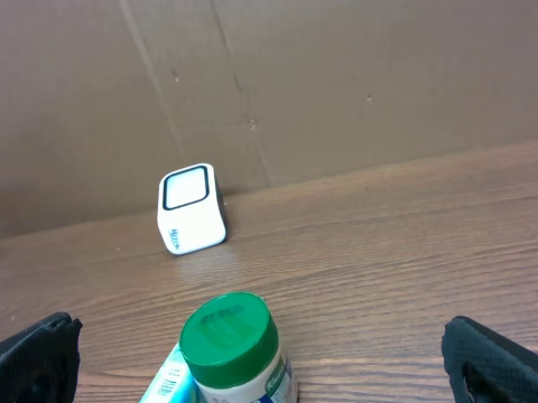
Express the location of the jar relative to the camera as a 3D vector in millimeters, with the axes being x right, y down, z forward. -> [-24, 96, 229]
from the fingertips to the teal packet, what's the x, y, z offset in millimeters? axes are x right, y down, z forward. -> [-70, 97, 171]
